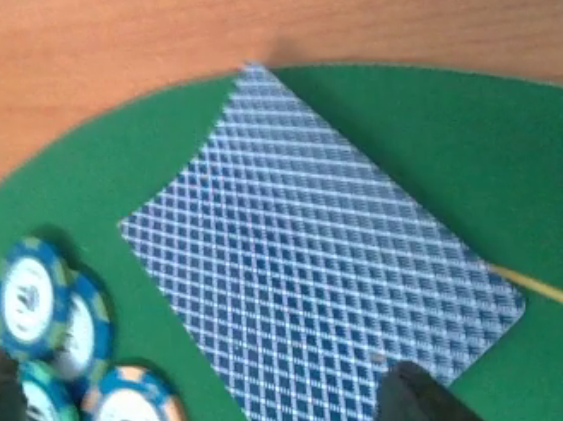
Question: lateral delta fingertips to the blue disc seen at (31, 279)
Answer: It comes to 0.056 m left.

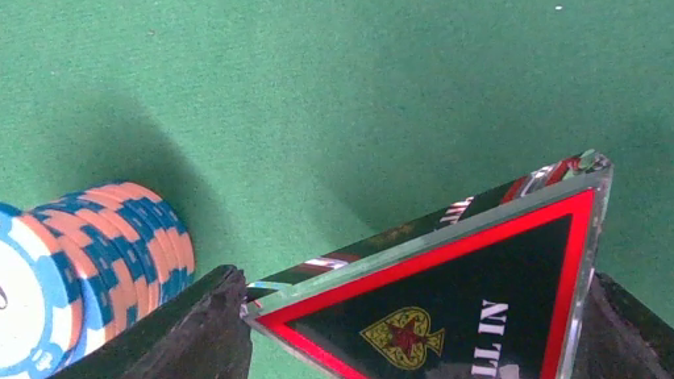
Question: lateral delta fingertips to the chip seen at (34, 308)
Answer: It comes to 0.075 m left.

